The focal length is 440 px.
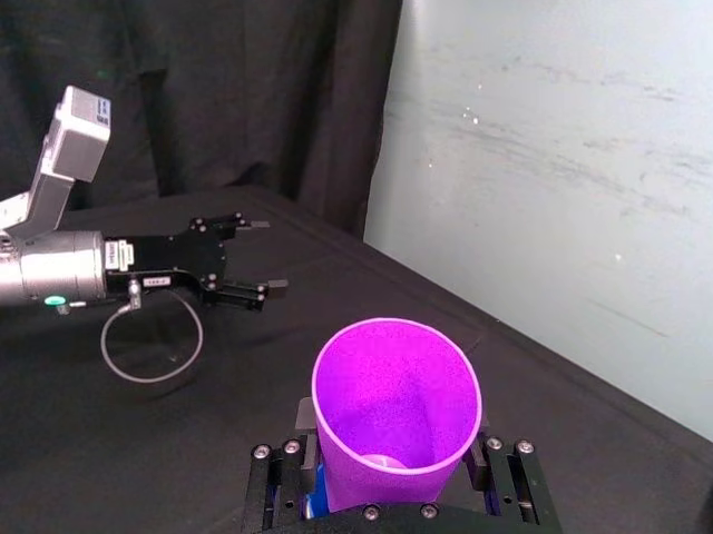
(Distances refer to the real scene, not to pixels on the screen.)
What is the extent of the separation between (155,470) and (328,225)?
1.640 feet

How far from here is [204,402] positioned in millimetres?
403

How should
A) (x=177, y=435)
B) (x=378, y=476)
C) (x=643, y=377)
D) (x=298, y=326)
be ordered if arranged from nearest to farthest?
(x=378, y=476)
(x=177, y=435)
(x=298, y=326)
(x=643, y=377)

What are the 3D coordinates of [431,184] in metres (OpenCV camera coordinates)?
(0.149, -0.190, 0.927)

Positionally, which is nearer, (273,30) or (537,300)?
(273,30)

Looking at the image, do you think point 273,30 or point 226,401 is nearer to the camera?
point 226,401

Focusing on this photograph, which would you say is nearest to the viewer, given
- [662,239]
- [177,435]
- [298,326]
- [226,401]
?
[177,435]

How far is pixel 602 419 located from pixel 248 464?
34.5cm

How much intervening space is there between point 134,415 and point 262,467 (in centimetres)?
29.2

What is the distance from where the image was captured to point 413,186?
96.6 centimetres

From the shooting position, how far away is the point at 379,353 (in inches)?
6.96

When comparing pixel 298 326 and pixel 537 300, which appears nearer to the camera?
pixel 298 326

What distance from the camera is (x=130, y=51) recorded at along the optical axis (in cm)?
67.5

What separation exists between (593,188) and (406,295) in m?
0.360

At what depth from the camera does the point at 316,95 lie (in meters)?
0.861

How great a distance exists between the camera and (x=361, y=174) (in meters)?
0.888

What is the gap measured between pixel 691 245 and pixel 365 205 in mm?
550

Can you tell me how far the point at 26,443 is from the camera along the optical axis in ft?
1.138

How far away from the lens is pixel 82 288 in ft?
1.117

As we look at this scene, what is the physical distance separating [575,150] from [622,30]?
0.171m

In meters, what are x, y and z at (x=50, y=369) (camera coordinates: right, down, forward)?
(-0.296, 0.092, 0.414)

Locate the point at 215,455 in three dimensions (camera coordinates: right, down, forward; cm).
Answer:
(-11.9, 14.9, 35.7)

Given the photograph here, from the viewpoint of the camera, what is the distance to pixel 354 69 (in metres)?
0.817
